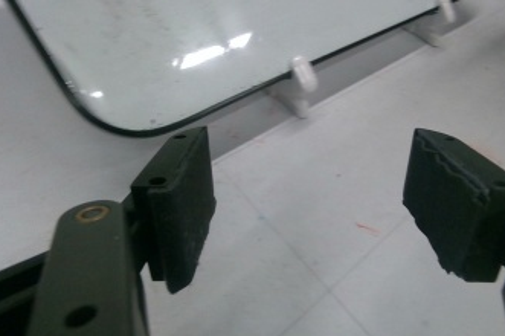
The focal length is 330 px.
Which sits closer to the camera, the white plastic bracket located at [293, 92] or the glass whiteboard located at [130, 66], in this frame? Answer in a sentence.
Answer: The nearer one is the glass whiteboard.
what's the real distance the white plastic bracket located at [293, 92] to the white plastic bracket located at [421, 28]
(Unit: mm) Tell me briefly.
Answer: approx 171 mm
